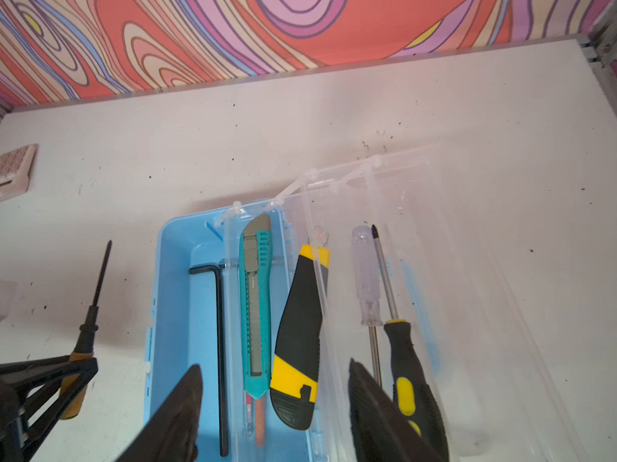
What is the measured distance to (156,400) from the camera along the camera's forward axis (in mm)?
235

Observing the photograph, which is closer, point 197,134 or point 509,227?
point 509,227

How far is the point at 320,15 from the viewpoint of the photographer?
42.7cm

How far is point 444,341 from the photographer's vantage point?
30.2cm

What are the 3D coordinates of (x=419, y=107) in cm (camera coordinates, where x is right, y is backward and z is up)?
(16.4, -42.2, 17.7)

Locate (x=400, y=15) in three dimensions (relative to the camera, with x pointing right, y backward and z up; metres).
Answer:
(0.141, -0.434, 0.319)

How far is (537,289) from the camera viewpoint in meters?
0.318

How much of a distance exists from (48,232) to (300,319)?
47.7cm

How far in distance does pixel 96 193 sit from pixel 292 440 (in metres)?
0.470

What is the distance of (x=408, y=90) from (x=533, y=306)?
31.9 cm

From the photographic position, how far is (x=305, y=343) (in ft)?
0.725

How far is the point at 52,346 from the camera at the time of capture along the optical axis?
31.9 cm

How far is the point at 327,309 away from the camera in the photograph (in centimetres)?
23.6

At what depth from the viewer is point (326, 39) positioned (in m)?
0.457

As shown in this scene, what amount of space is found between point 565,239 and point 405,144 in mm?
204

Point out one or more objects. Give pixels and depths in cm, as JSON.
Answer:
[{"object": "case", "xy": [176, 320], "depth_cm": 29.1}]

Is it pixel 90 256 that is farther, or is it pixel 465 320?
pixel 90 256

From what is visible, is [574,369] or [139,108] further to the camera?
[139,108]
